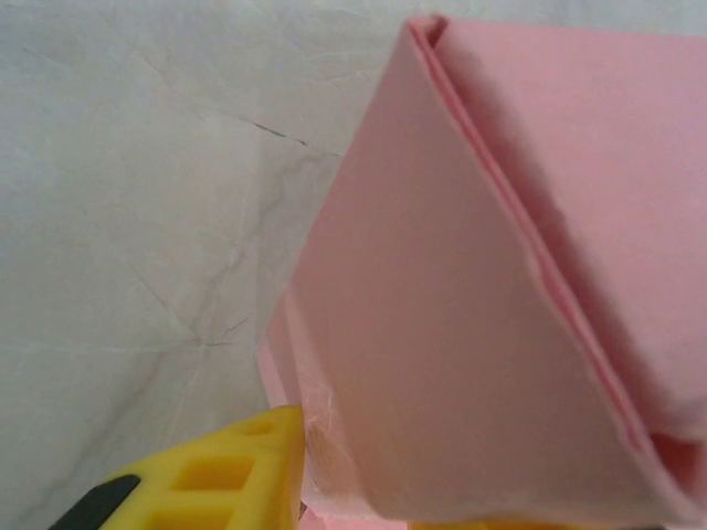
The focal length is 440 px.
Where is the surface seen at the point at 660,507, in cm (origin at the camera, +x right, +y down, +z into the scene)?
(2.7, 2.1, 3.8)

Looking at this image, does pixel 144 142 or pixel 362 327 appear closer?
pixel 362 327

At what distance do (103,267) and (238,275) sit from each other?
0.112 feet

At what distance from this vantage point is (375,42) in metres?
0.163

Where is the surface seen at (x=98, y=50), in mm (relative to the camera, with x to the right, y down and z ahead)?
(-70, -61, 122)

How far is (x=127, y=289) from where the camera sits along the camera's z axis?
0.366 ft

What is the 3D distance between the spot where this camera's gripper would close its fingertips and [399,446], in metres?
0.028

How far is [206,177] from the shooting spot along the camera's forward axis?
126mm

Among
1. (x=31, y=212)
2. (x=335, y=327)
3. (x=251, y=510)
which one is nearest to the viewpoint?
(x=251, y=510)

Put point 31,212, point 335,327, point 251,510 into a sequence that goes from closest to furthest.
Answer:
point 251,510 < point 335,327 < point 31,212

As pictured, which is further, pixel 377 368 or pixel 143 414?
pixel 143 414

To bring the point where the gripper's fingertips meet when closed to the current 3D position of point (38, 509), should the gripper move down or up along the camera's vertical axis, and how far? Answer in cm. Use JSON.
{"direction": "down", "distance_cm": 1.9}

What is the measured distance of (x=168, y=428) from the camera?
4.28 inches

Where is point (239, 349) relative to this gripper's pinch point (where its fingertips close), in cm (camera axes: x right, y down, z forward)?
(-3.1, -1.2, 2.7)

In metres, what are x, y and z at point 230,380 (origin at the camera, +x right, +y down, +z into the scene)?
(-0.032, 0.031, 0.117)

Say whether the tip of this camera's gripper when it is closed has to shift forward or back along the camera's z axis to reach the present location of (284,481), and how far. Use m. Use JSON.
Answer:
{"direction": "back", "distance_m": 0.023}

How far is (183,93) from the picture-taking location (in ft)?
0.424

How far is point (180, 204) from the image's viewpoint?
0.400 feet

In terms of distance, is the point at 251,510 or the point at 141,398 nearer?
the point at 251,510

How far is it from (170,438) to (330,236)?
7.0 centimetres

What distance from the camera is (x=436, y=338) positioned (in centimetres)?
5.7

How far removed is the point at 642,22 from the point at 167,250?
286 millimetres

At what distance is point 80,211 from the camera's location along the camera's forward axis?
111 mm

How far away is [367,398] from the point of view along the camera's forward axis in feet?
0.243

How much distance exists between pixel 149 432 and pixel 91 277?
0.042 metres

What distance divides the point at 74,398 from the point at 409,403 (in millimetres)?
84

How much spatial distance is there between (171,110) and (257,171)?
0.098ft
